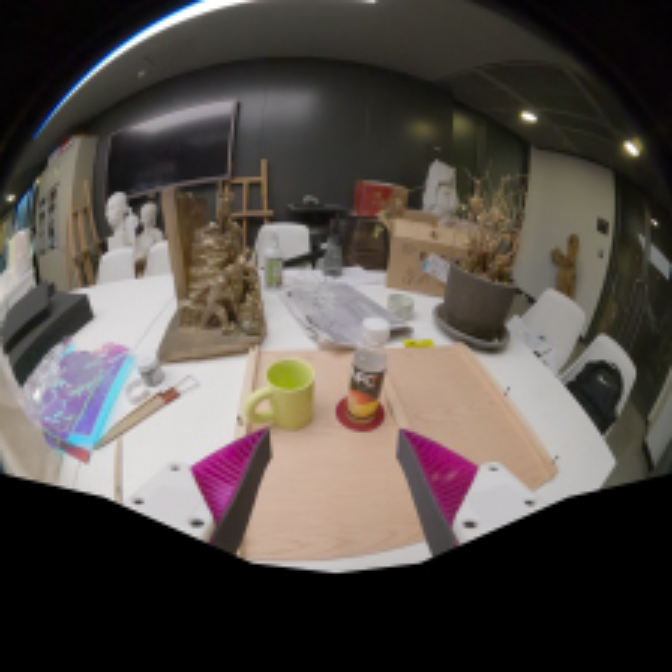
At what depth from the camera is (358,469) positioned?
364 millimetres

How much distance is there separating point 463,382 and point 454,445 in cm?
19.3

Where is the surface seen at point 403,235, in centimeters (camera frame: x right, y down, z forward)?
(24.5, -36.9, 90.8)

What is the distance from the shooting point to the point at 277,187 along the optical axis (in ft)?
7.044

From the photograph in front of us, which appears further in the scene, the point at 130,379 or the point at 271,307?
the point at 271,307

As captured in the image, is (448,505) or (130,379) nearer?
(448,505)

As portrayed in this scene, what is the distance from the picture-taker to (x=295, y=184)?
7.128ft

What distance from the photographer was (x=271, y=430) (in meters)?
0.414

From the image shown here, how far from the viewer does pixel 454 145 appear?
2.289m

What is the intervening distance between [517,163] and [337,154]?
2986 millimetres

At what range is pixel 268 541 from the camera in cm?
24.8

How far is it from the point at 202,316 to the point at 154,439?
34.1 cm

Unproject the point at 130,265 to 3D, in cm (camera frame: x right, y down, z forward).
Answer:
(-146.2, -48.7, 135.5)

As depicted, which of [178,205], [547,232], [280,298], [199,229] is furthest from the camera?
[547,232]

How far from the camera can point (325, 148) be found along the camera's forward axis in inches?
80.19

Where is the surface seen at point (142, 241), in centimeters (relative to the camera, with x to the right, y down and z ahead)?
(-175.8, -83.8, 174.4)

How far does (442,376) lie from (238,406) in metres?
0.446

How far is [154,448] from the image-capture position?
335 mm

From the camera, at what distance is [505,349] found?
700 mm

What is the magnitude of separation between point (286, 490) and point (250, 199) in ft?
8.124

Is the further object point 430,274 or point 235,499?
point 430,274

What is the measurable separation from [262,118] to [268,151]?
38.7 centimetres

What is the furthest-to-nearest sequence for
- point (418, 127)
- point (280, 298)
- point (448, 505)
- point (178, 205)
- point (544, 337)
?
1. point (418, 127)
2. point (544, 337)
3. point (280, 298)
4. point (178, 205)
5. point (448, 505)
